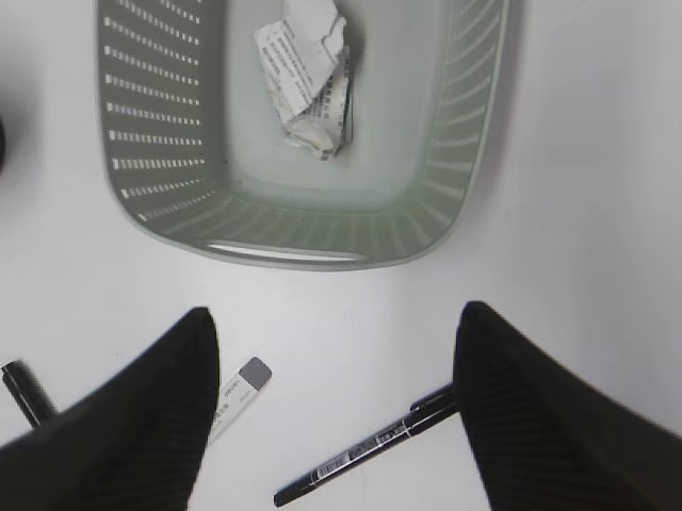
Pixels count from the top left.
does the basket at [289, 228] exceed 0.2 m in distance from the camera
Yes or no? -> Yes
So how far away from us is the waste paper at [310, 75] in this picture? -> 0.286 m
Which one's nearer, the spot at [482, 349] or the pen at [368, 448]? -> The spot at [482, 349]
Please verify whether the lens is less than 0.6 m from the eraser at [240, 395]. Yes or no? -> Yes
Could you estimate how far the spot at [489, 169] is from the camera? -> 0.288 m
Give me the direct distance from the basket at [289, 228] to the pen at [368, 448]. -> 0.141 m
